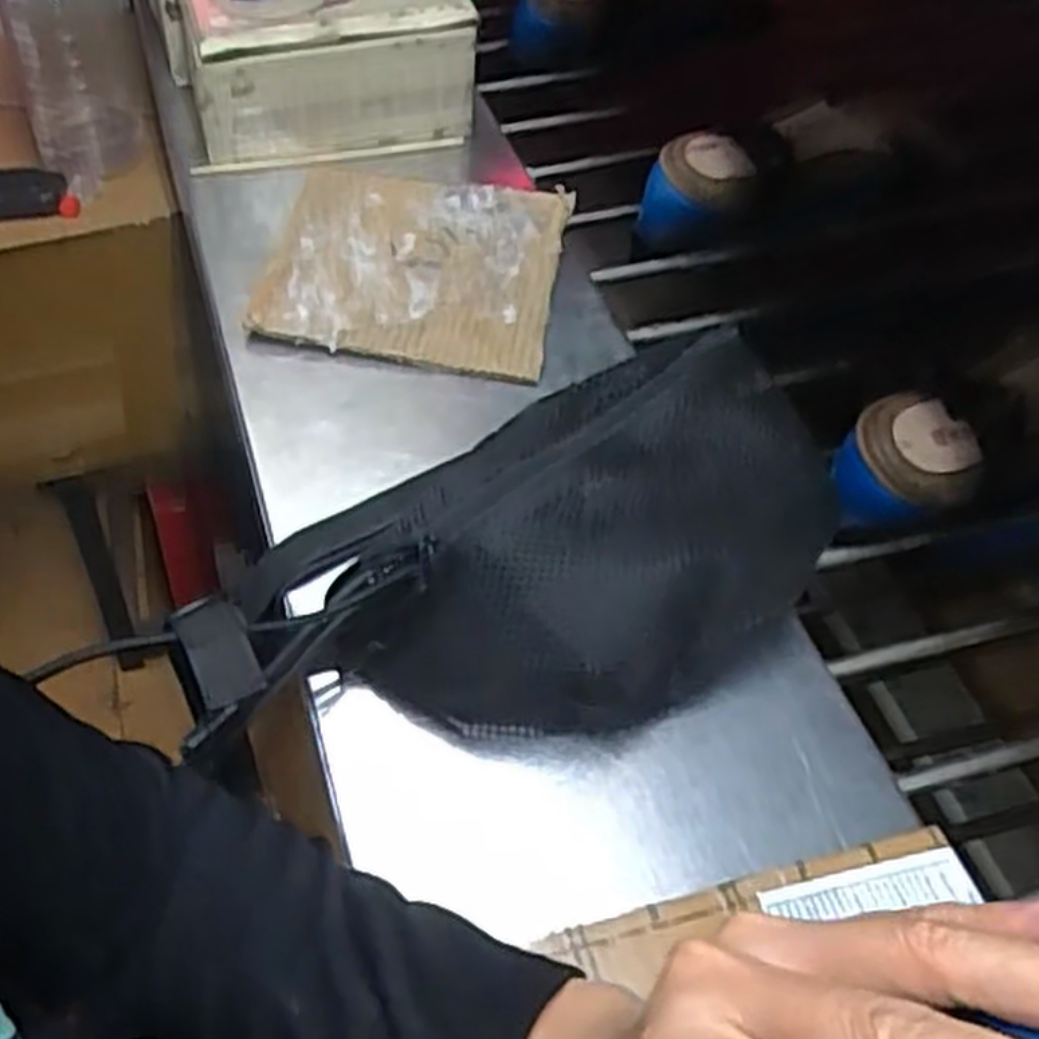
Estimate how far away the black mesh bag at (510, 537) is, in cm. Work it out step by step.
Edges: (193, 761), (818, 449)
Actual size ≈ 31.1 cm
Size in the image = √((818 - 193)² + (761 - 449)²) = 699 px
Focal length ≈ 1060 px
Distance = focal length × actual size / size in the image = 1060 × 31.1 / 699 = 47.2 cm
